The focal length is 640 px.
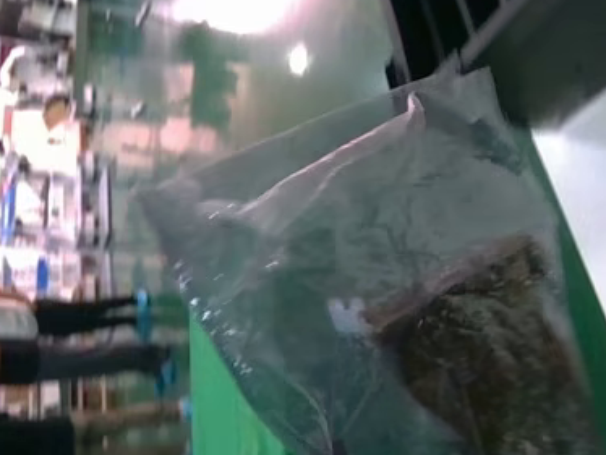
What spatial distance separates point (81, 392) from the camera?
6.39m

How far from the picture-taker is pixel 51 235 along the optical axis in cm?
718.4

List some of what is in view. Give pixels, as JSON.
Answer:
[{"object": "graphics card", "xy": [495, 374]}]

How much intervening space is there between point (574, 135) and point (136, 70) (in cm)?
554.4

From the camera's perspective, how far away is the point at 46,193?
7350 millimetres

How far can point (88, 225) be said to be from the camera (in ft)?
24.27

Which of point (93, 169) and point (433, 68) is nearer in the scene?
point (433, 68)

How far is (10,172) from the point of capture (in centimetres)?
720.6

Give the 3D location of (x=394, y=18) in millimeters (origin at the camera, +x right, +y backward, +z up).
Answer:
(80, -561, 184)

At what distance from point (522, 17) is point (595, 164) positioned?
0.17 m

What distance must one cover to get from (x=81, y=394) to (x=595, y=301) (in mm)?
6530

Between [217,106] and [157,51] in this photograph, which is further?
[157,51]

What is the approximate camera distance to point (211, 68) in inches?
146.92

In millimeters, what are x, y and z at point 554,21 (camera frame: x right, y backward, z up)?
(177, -450, 144)

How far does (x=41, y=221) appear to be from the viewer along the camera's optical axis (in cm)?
721.4

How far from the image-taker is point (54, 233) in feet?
23.62

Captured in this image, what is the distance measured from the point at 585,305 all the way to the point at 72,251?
7.29 metres
